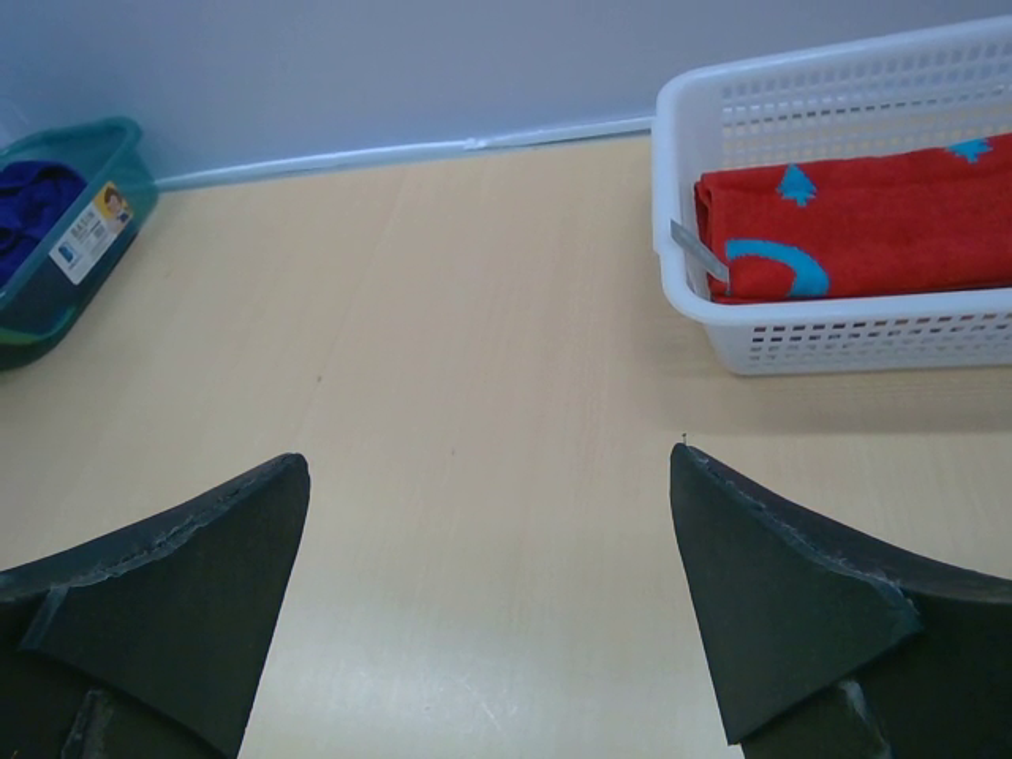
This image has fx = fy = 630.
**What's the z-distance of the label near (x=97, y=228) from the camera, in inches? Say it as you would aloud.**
twenty-seven inches

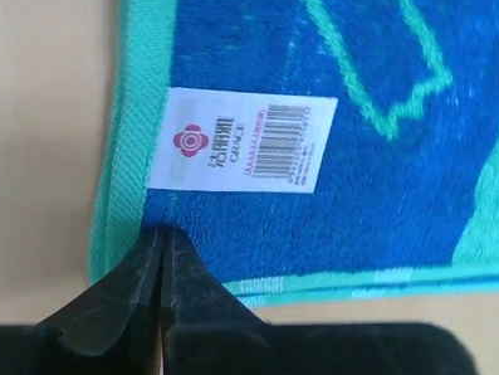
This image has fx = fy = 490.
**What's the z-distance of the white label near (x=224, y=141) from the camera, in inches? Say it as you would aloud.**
five inches

